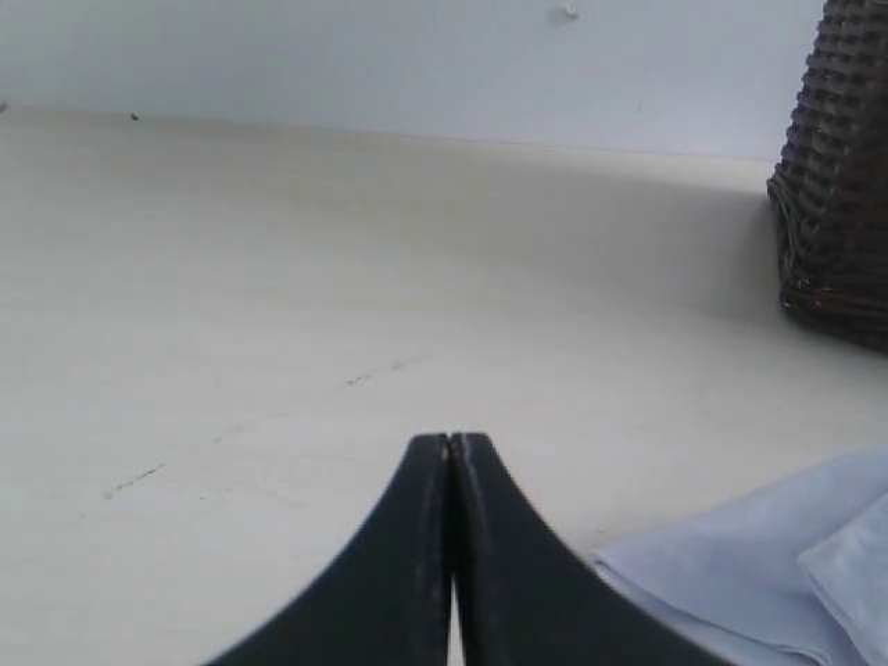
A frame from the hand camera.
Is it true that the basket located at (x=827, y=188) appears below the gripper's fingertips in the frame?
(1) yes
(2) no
(2)
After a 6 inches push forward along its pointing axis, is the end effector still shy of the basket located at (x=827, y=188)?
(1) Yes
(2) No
(1)
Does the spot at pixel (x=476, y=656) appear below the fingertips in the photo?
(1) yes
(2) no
(1)
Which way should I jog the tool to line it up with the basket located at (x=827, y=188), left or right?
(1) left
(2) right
(2)
